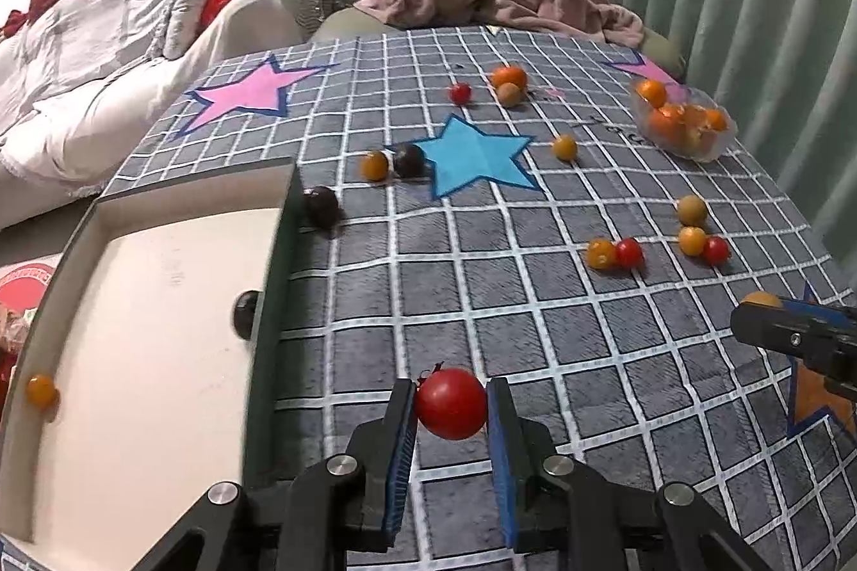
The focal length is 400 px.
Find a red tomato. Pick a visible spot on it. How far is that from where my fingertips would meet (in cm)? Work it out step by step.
Where the fingertips would meet: pixel (451, 391), depth ≈ 13.1 cm
Red tomato: pixel (449, 398), depth ≈ 11.0 cm
Forward = object depth − fingertip depth = 11.0 − 13.1 = -2.1 cm
Right of the fingertips ≈ -0.1 cm
Down from the fingertips ≈ -0.3 cm
Straight-line distance = √(forward² + right² + down²) = √((-2.1)² + (-0.1)² + (-0.3)²) = 2.1 cm
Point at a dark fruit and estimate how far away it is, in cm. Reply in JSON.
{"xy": [410, 161], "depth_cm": 28.7}
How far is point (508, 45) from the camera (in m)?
0.515
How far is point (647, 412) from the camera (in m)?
0.184
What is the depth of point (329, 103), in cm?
38.0
